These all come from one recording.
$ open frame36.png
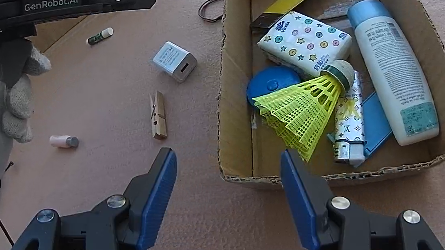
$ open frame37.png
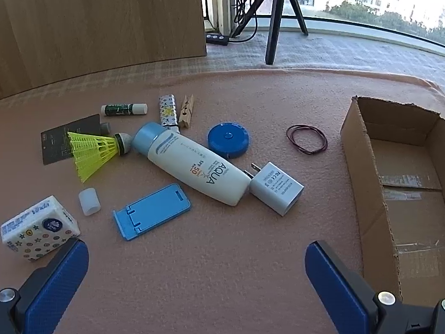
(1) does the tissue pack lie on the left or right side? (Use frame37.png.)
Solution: left
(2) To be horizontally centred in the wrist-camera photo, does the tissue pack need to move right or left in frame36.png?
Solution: left
